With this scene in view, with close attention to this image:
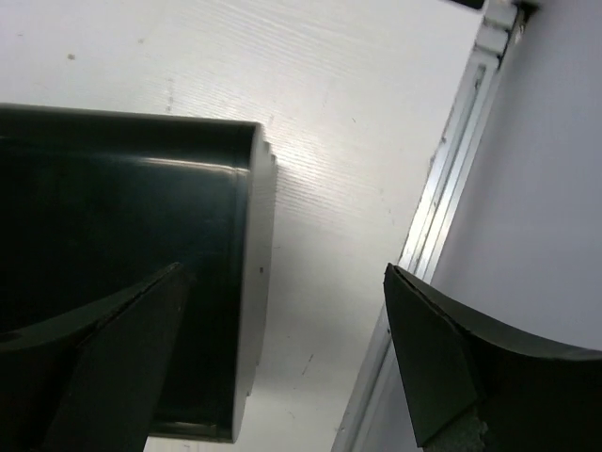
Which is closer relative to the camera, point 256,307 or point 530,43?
point 256,307

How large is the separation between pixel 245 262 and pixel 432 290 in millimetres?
114

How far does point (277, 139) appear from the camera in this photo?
0.379 metres

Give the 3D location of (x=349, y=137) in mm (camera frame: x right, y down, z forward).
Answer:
(49, -96, 379)

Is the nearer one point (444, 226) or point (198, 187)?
point (198, 187)

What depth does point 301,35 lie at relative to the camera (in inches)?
14.70

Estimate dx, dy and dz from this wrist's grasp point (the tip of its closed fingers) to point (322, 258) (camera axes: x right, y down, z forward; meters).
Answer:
(0.028, 0.011, 0.236)

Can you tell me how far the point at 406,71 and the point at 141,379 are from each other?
0.373m

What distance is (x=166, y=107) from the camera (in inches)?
14.84

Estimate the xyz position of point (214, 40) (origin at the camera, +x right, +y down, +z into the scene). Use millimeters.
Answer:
(-88, -196, 374)

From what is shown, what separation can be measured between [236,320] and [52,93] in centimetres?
34.2

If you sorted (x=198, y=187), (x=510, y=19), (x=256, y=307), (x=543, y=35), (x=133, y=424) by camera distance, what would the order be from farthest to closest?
(x=510, y=19) → (x=543, y=35) → (x=256, y=307) → (x=198, y=187) → (x=133, y=424)

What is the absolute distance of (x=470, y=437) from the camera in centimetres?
7.8

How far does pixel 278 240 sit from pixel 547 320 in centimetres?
24.0

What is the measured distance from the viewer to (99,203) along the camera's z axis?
198mm

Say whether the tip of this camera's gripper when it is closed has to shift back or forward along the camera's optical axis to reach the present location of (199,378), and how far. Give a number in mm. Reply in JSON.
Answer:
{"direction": "forward", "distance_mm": 52}

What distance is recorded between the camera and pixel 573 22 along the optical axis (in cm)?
32.2

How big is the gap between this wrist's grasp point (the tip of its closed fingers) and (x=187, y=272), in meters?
0.074

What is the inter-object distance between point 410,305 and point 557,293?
181 mm

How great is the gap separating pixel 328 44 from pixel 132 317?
35.4 centimetres

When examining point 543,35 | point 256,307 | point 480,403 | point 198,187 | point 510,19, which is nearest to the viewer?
point 480,403

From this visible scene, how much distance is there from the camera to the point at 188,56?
14.74 inches

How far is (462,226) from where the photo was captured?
1.294ft

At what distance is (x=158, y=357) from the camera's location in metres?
0.121

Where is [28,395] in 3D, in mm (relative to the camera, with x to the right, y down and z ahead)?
(-48, 29, 64)

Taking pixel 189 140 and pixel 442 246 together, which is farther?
pixel 442 246

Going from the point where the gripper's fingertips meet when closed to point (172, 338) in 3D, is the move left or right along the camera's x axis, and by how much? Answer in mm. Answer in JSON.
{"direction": "left", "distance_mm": 42}
